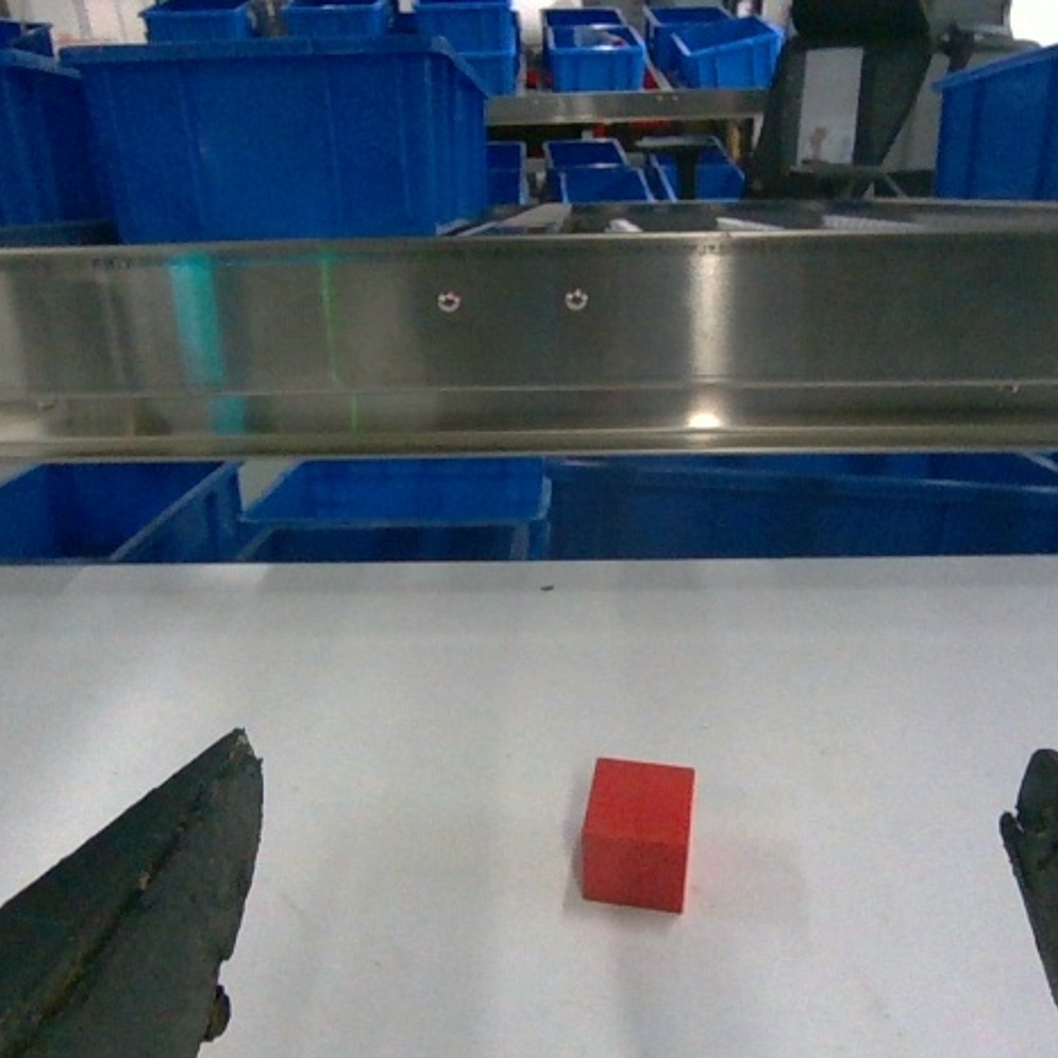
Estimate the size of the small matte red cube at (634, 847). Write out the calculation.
Actual size: about 4.8 cm
Edges: (628, 904), (644, 761)
Size in pixels = sqrt((644 - 628)^2 + (904 - 761)^2) = 144 px
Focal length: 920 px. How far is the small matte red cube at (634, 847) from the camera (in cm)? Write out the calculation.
Depth = focal length * actual size / size in pixels = 920 * 4.8 / 144 = 30.7 cm
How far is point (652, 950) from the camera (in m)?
0.302
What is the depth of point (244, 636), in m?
0.462
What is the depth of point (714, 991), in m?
0.290
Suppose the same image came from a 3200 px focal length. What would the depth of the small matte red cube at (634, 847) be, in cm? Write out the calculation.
Depth = focal length * actual size / size in pixels = 3200 * 4.8 / 144 = 106.7 cm
